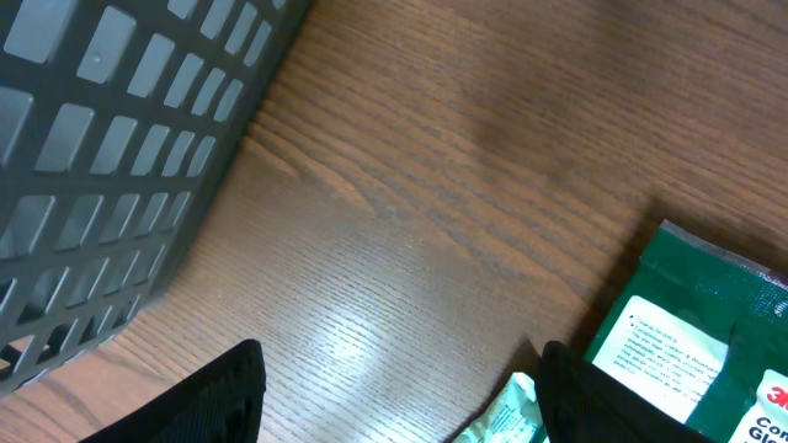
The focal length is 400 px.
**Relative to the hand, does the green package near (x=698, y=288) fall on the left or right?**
right

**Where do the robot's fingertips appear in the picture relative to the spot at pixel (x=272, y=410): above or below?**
above

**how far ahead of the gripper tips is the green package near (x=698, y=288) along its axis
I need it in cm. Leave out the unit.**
10.5

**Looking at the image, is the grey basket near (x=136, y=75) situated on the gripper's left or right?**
left

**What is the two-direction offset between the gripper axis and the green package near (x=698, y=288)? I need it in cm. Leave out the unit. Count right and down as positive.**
[16.3, 5.4]

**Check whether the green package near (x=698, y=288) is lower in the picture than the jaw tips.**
no

